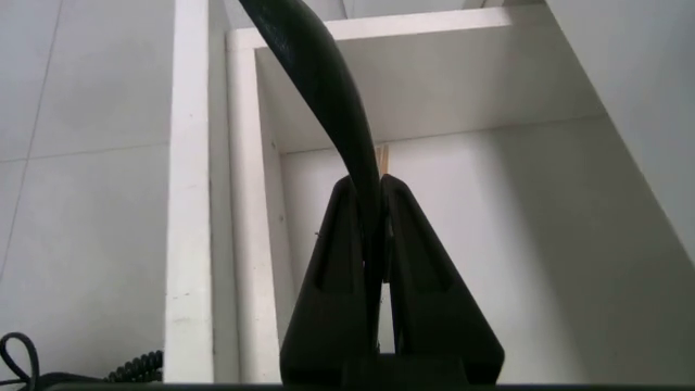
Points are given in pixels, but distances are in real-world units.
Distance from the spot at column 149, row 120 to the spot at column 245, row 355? 76.2cm
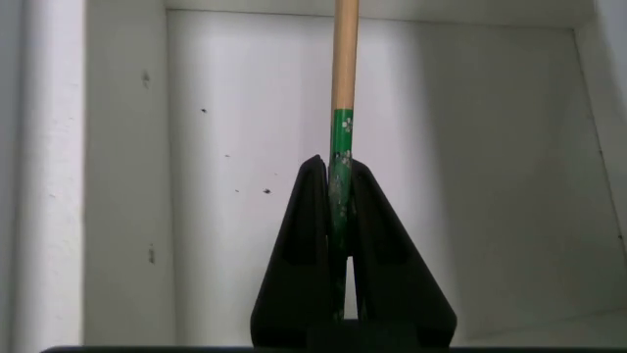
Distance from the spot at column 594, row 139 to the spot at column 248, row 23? 32.9cm
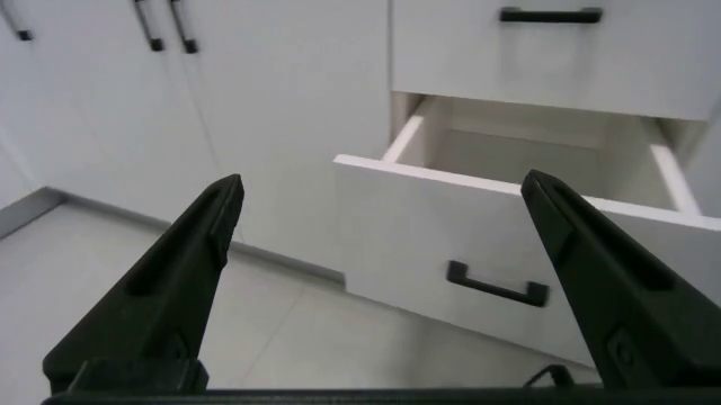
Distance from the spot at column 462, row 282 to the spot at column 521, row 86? 25.8cm
